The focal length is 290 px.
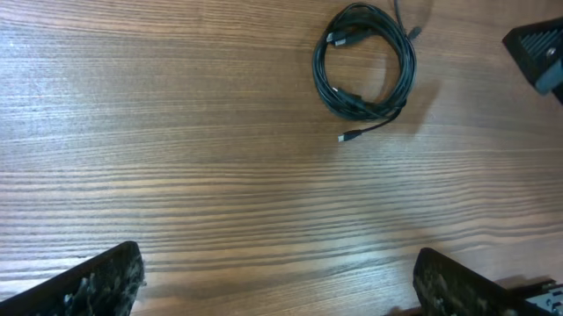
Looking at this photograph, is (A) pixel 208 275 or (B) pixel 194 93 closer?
(B) pixel 194 93

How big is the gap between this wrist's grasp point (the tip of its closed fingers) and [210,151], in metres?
0.21

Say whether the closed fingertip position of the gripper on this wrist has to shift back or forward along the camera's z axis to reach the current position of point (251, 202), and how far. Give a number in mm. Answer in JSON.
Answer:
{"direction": "forward", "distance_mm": 215}

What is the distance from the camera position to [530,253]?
0.46 metres

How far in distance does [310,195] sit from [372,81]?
154 mm

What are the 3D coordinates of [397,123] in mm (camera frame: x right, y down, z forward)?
(143, -44, 355)

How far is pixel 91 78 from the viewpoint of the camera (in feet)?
0.83

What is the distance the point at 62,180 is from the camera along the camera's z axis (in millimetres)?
255

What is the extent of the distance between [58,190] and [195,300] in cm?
17.3

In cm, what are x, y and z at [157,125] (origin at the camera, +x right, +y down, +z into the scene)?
(-12.0, -3.2, 27.4)

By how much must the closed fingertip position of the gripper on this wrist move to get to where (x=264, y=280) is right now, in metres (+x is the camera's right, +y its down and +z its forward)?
(-0.019, 0.106, 0.231)

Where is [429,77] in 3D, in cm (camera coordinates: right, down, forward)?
(18.8, -10.4, 36.1)

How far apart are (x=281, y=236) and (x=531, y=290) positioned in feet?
1.44

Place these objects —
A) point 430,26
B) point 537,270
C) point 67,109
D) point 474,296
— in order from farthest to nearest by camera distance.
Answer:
point 537,270 → point 430,26 → point 67,109 → point 474,296

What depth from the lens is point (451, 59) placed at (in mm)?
369

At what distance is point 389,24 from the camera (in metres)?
0.32

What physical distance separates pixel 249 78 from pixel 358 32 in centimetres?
13.8

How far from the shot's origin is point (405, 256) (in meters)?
0.38

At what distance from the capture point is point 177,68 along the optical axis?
0.27m

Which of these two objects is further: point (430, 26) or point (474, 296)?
point (430, 26)

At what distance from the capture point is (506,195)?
0.43 metres

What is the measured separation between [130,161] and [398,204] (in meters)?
0.32

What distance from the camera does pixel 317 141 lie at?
326 mm

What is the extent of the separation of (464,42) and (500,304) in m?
0.41

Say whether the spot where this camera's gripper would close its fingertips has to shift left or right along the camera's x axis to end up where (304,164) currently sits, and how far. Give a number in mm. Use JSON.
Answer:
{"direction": "right", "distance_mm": 27}

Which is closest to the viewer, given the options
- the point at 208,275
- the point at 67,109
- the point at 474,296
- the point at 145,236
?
the point at 474,296

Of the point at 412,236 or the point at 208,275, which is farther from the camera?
the point at 412,236
